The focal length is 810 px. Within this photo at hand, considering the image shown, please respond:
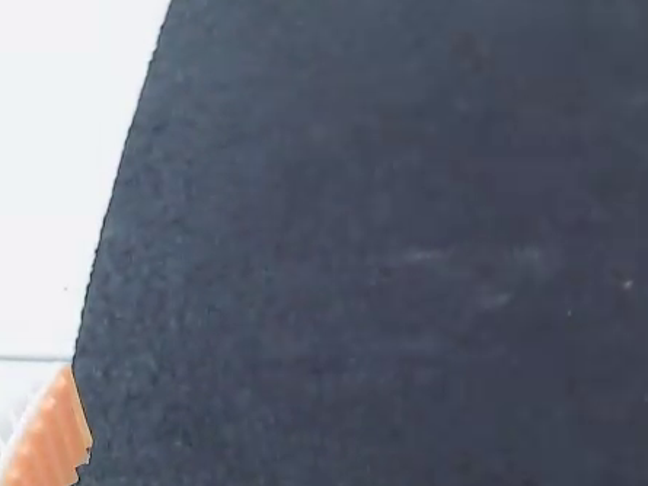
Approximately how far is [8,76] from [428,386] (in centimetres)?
40.1

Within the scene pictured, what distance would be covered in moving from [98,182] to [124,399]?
15.3 cm

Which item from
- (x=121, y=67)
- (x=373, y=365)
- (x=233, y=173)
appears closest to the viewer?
(x=373, y=365)

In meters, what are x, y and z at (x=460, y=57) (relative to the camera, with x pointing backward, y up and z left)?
(-0.492, 0.117, -0.085)

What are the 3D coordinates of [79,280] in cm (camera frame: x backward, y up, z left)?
(-43.7, -2.1, 14.0)

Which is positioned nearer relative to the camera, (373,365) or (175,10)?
(373,365)

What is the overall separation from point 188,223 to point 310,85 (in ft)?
0.396

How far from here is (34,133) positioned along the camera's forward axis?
0.514 m

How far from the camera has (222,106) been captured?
0.493 m

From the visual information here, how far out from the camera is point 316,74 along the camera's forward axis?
497mm

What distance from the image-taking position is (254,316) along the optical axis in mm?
402

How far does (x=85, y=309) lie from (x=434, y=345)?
0.616ft

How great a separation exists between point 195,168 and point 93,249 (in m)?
0.077

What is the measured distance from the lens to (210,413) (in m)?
0.373

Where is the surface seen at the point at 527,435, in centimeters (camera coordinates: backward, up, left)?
(-34.6, -8.7, -9.1)

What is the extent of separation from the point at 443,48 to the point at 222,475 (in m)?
0.299

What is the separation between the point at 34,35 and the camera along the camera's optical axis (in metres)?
0.583

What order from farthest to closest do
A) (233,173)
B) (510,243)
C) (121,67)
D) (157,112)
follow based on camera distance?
(121,67) > (157,112) > (233,173) > (510,243)

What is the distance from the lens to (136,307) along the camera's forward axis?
0.414 metres

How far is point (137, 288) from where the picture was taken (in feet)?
1.382

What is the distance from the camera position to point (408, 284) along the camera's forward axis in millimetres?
400

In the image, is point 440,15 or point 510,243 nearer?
point 510,243

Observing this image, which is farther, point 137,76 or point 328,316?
point 137,76
